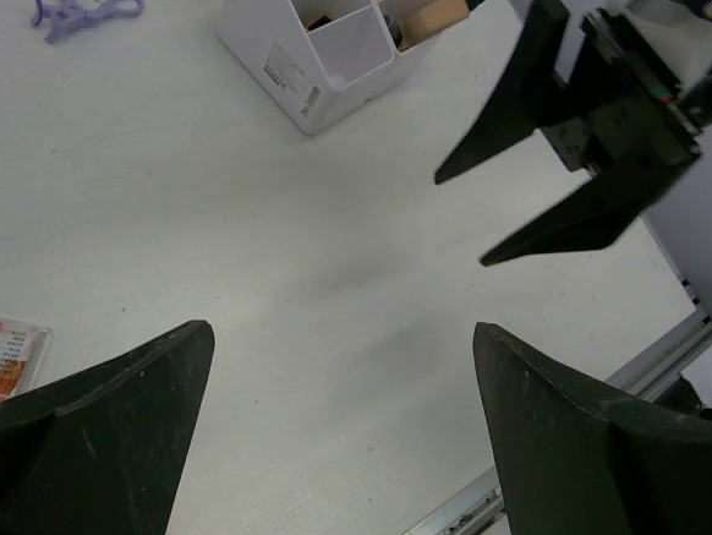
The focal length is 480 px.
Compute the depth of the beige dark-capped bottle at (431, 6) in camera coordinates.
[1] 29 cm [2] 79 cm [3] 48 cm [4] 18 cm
3
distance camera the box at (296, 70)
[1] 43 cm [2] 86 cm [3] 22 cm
1
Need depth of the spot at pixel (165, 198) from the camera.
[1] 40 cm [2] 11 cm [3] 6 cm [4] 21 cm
1
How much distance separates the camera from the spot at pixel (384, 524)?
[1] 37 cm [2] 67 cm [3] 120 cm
1
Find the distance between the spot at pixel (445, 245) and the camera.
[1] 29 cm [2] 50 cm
2
